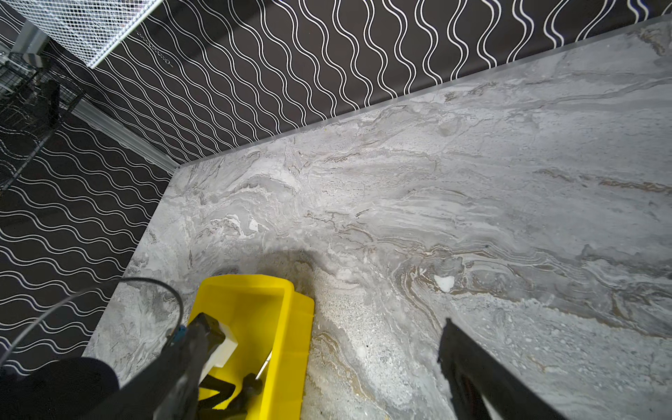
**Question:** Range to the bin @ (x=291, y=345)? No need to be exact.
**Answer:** 0.28 meters

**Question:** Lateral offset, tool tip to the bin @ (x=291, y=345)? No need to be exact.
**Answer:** 0.04 meters to the left

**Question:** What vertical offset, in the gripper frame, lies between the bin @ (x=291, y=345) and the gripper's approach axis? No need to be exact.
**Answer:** 0.18 meters down

